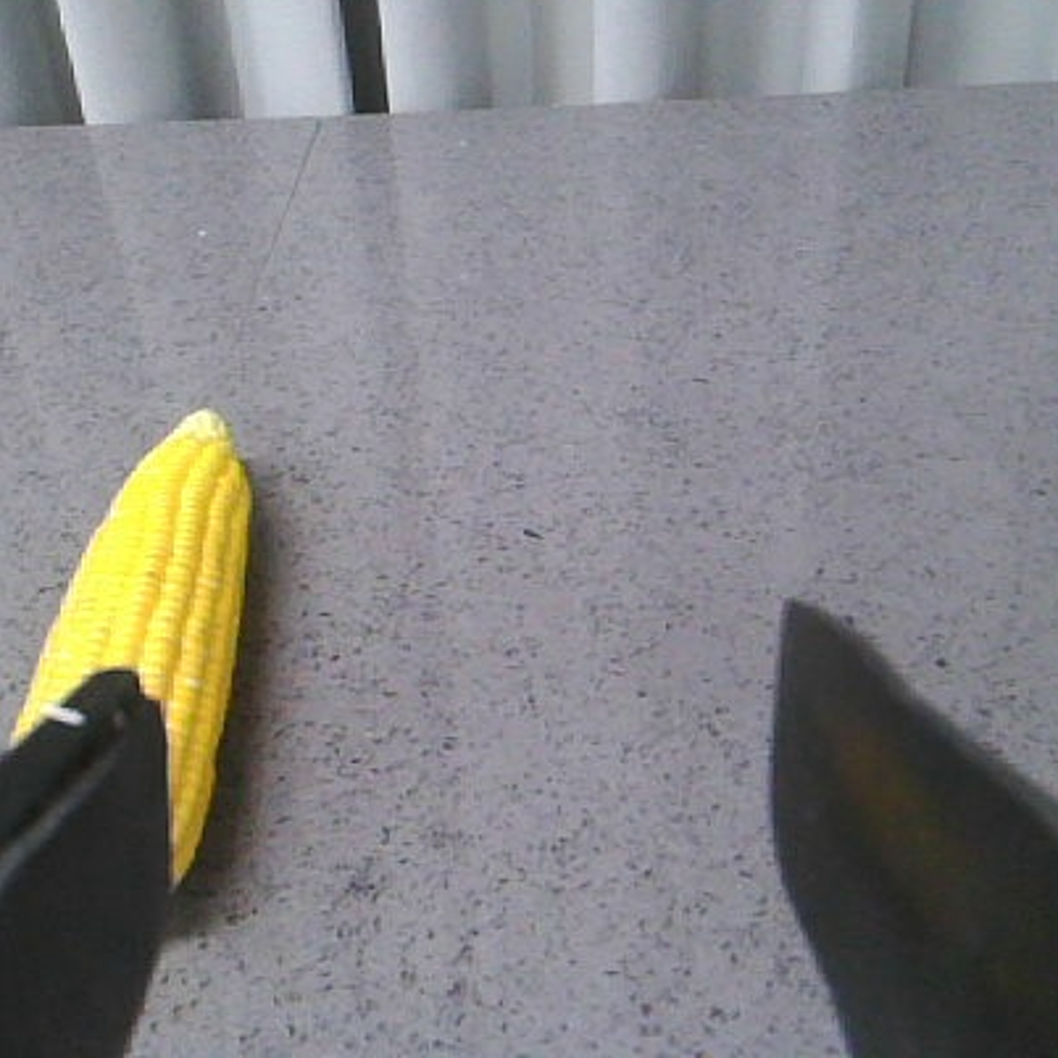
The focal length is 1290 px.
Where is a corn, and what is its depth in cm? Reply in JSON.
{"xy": [153, 604], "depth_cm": 33.6}
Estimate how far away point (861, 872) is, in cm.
9.7
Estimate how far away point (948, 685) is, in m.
0.36
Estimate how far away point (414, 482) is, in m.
0.45
